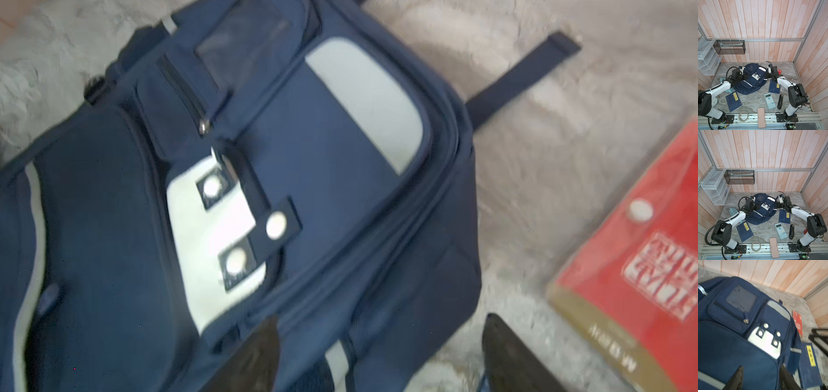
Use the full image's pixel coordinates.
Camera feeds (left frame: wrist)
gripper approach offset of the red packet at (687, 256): 7.1 cm.
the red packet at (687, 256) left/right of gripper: Right.
